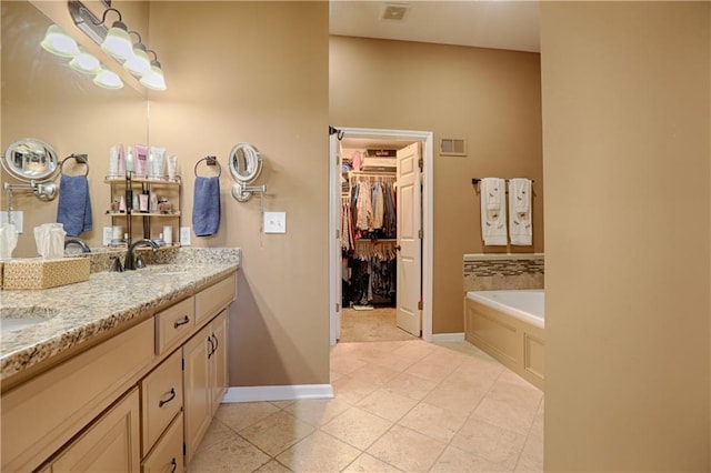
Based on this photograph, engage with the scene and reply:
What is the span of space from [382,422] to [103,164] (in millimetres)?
2093

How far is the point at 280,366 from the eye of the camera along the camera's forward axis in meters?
2.04

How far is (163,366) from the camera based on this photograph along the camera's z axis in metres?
1.08

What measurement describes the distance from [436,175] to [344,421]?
2.38 metres

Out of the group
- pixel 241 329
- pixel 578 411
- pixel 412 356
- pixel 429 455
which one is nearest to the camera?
pixel 578 411

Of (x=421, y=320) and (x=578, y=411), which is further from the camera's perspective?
(x=421, y=320)

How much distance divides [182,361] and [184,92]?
1.69 meters

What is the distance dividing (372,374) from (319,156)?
5.63ft

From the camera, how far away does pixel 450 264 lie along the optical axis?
3.22 metres

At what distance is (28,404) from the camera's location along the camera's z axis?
0.54 metres

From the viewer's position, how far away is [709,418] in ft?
1.79

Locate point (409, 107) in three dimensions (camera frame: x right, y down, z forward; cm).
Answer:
(55, -133, 314)

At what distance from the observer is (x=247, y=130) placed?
6.67 ft

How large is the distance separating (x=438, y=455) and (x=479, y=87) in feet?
10.9

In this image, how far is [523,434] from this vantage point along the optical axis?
1.68 meters

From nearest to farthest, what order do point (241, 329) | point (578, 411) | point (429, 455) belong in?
point (578, 411) < point (429, 455) < point (241, 329)

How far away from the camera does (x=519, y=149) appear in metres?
3.34

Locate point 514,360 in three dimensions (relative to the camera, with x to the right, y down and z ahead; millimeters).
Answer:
(1285, 999, 2465)

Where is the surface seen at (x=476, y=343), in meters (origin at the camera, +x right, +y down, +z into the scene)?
(1.19, 1.06, 3.03)

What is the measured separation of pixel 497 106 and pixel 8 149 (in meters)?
3.69

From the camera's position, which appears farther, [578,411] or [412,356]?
[412,356]

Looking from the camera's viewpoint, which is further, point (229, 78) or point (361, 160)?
point (361, 160)

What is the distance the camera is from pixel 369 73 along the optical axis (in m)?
3.08
